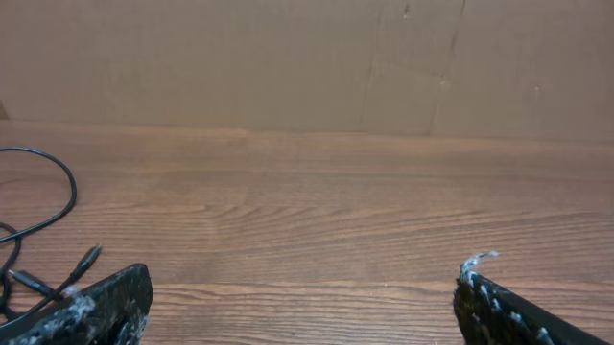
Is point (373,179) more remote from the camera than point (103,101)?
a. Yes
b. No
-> b
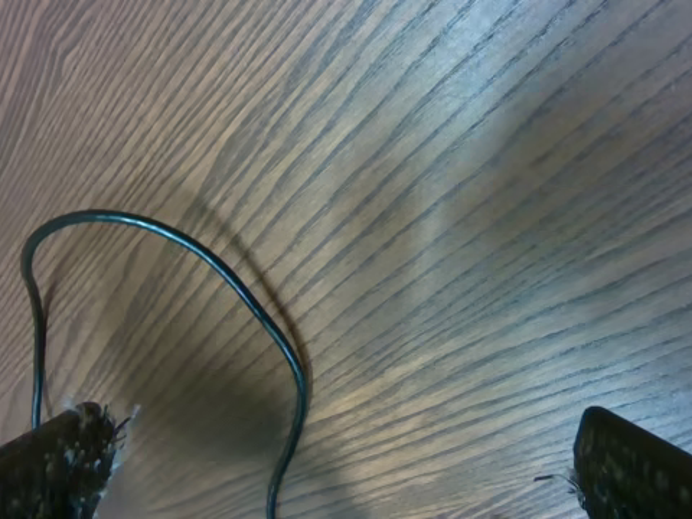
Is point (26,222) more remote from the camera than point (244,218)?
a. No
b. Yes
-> b
